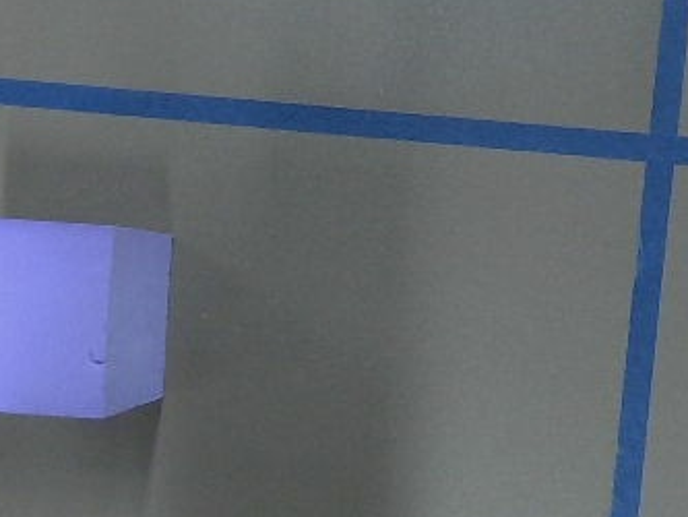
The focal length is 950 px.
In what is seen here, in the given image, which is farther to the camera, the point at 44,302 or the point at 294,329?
the point at 294,329

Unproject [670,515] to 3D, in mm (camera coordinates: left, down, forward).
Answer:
(-117, 92, 336)

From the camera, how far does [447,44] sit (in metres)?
0.349

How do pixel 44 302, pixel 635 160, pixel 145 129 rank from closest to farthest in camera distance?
pixel 44 302 < pixel 635 160 < pixel 145 129

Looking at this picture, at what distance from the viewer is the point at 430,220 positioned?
348mm

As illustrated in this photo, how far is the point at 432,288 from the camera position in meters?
0.348

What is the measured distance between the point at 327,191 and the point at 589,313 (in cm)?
10.6

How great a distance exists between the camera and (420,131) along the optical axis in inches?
13.76

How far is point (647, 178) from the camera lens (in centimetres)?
33.9

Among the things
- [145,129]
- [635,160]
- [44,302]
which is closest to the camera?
[44,302]

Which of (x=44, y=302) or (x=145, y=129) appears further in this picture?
(x=145, y=129)

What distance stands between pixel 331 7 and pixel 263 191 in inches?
2.86

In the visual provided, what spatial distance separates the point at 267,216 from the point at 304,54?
61 millimetres

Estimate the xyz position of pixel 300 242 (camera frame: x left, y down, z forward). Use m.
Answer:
(0.016, -0.006, 0.354)

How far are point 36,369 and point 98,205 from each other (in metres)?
0.083

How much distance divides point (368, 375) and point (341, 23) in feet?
0.427

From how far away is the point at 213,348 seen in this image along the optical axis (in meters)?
0.357

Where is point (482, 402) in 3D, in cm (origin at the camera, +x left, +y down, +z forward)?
(-5.0, 5.2, 34.4)

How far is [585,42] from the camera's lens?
0.343 m

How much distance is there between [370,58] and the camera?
1.155 ft

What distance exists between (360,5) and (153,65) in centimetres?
8.0

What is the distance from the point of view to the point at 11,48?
0.369 meters
